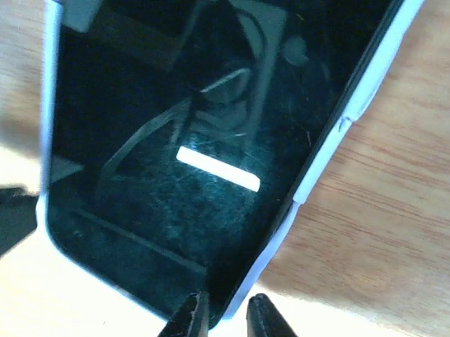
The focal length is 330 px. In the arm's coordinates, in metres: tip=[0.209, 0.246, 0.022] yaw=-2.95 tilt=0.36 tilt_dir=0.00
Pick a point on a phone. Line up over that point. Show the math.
Phone: at (197, 117)
Where the gripper would land: (235, 294)
Offset right in the picture ≈ -0.011 m
Offset up in the picture ≈ 0.054 m
Picture right, in the arm's axes = (cos(yaw), sin(yaw)) = (cos(-2.95), sin(-2.95)) = (-0.982, -0.190)
Picture up, in the arm's axes = (-sin(yaw), cos(yaw)) = (0.190, -0.982)
Move = offset right × picture right + offset up × picture up = -0.011 × (-0.982, -0.190) + 0.054 × (0.190, -0.982) = (0.021, -0.051) m
New position = tip + move = (0.209, 0.246) + (0.021, -0.051) = (0.230, 0.195) m
Distance to move = √(0.021² + (-0.051)²) = 0.055 m
Lined up already (within 0.02 m)? 0.055 ≥ 0.02, so no
